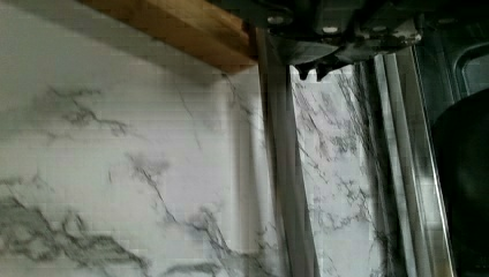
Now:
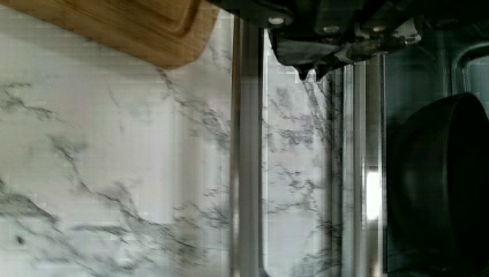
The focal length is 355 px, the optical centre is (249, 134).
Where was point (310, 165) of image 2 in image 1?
[359, 173]
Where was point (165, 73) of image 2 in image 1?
[229, 78]
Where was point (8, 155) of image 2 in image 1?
[85, 183]
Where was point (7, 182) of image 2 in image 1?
[89, 222]
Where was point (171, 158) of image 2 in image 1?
[246, 174]
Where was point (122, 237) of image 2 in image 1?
[215, 275]
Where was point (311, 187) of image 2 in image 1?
[364, 197]
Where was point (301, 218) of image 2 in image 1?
[362, 231]
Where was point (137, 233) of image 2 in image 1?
[229, 268]
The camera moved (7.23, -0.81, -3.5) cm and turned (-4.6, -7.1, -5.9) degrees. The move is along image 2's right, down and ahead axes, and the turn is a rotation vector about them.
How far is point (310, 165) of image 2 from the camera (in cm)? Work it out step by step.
In image 1: (359, 173)
Lens distortion: small
Without the rotation = (359, 173) rotated by (4.6, 7.1, 5.9) degrees = (405, 159)
Parallax in x = 405 - 310 = 95 px
Pixels from centre = 405 - 249 = 156 px
Depth = (focal length * move right - pixels from centre * move ahead) / parallax = (355 * 7.23 - 156 * (-3.5)) / 95 = (2566.65 - (-546)) / 95 = 3112.65 / 95 = 32.8 cm
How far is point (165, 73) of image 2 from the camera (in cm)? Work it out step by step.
In image 1: (229, 78)
Lens distortion: small
Without the rotation = (229, 78) rotated by (4.6, 7.1, 5.9) degrees = (280, 49)
Parallax in x = 280 - 165 = 115 px
Pixels from centre = 280 - 249 = 31 px
Depth = (focal length * move right - pixels from centre * move ahead) / parallax = (355 * 7.23 - 31 * (-3.5)) / 115 = (2566.65 - (-108.5)) / 115 = 2675.15 / 115 = 23.3 cm
